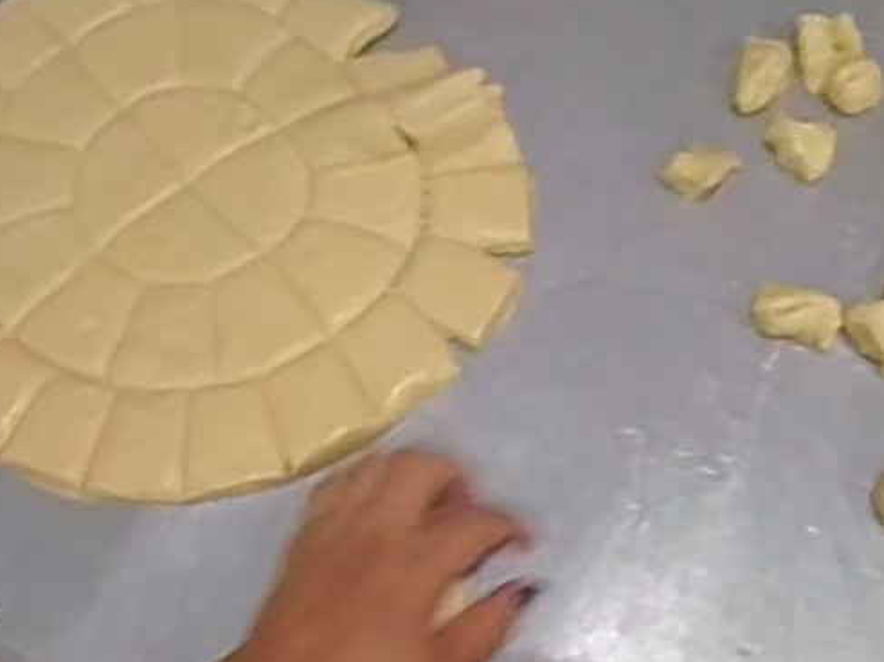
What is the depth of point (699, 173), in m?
0.559
